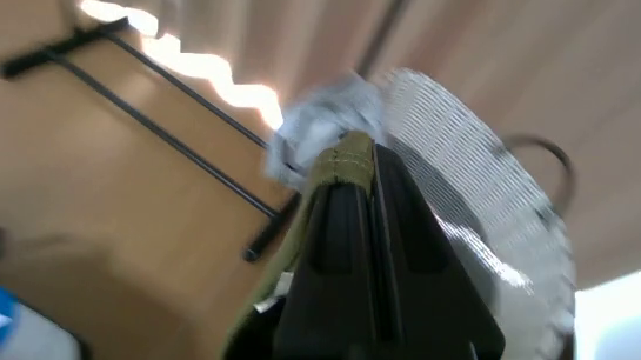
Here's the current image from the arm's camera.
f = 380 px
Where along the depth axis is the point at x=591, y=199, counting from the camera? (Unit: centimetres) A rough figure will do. around 83 centimetres
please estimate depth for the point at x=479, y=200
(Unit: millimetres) around 667 millimetres
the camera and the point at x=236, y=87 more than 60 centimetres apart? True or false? true
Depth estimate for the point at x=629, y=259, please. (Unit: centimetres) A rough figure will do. around 86 centimetres
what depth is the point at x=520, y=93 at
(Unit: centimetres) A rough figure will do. around 77 centimetres
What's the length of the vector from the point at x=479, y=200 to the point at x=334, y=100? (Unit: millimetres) around 347 millimetres
